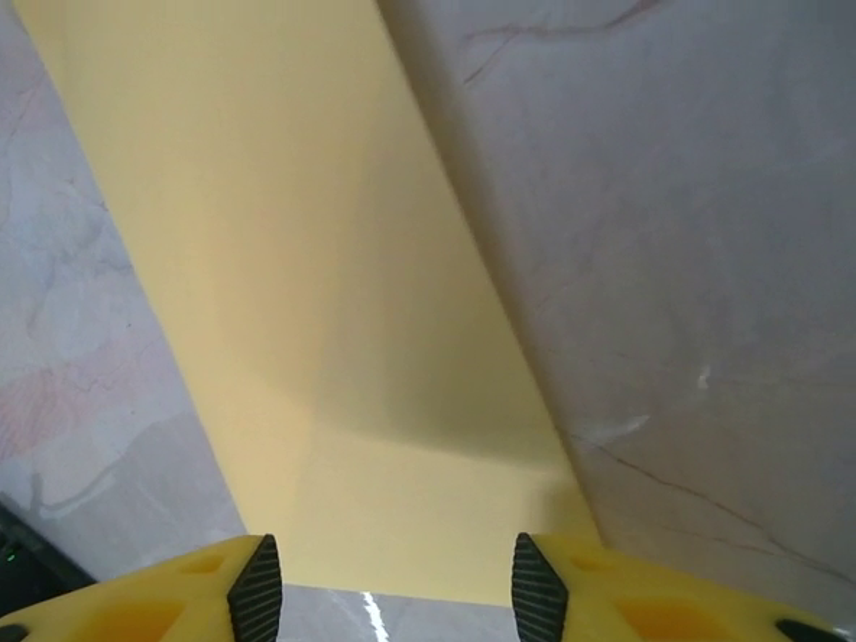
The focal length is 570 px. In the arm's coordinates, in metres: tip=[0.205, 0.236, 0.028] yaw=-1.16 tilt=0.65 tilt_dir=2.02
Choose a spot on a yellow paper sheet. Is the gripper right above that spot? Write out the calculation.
Yellow paper sheet: at (256, 143)
Spot straight below the gripper: (462, 491)
Offset right in the image ≈ -0.046 m
Offset up in the image ≈ 0.060 m
Image right, in the arm's axes = (cos(yaw), sin(yaw)) = (cos(-1.16), sin(-1.16)) = (0.399, -0.917)
Image up, in the arm's axes = (-sin(yaw), cos(yaw)) = (0.917, 0.399)
Move = offset right × image right + offset up × image up = -0.046 × (0.399, -0.917) + 0.060 × (0.917, 0.399) = (0.037, 0.066) m
Target = tip + move = (0.205, 0.236) + (0.037, 0.066) = (0.242, 0.302) m
Distance to move = √(0.037² + 0.066²) = 0.076 m
Lined up (within 0.02 m)? 0.076 ≥ 0.02, so no
